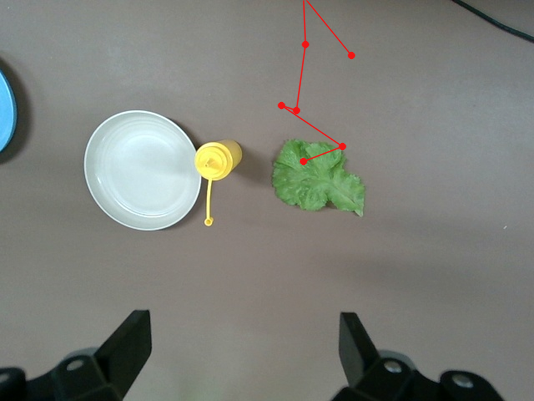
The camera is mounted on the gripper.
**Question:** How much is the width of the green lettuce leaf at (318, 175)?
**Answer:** around 147 mm

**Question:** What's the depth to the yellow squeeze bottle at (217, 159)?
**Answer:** around 388 mm

